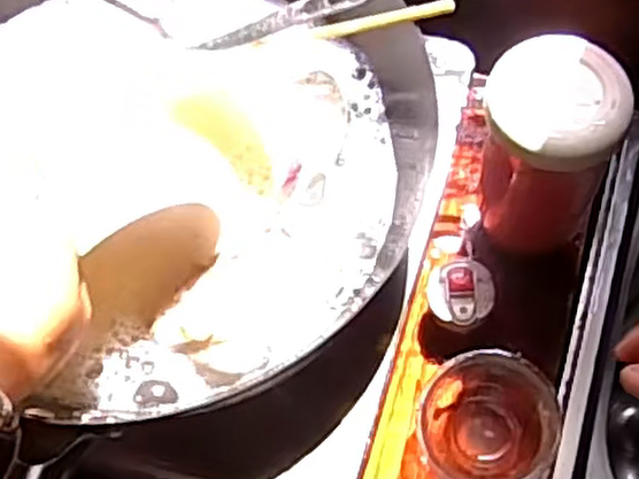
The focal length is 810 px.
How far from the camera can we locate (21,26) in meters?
0.571

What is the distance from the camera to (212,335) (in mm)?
464

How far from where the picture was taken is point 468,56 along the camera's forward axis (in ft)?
1.922

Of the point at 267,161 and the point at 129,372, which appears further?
the point at 267,161

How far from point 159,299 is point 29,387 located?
4.46 inches

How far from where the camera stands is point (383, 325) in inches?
19.61

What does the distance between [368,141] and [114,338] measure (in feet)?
0.633

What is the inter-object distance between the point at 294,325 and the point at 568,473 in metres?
0.233

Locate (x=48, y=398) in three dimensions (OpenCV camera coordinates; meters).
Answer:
(-0.142, 0.085, 0.456)

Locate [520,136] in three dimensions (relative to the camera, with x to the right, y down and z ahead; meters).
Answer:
(0.113, -0.058, 0.442)

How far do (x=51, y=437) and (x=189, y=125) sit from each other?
0.221 m

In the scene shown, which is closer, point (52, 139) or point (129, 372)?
point (129, 372)

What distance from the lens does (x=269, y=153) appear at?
1.717 ft

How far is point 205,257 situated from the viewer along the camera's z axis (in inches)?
19.40

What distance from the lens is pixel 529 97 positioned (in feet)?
1.478

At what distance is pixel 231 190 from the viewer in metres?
0.516

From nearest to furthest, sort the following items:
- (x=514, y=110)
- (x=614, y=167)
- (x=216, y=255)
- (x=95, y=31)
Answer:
1. (x=514, y=110)
2. (x=216, y=255)
3. (x=95, y=31)
4. (x=614, y=167)

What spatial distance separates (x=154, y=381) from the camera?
0.455m

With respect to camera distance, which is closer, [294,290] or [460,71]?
[294,290]

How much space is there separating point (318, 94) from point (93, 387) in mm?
227

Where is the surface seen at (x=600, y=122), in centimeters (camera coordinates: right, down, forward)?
(15.9, -6.6, 44.1)

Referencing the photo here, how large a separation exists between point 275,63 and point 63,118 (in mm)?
137

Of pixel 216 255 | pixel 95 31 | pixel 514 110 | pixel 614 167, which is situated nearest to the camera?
pixel 514 110
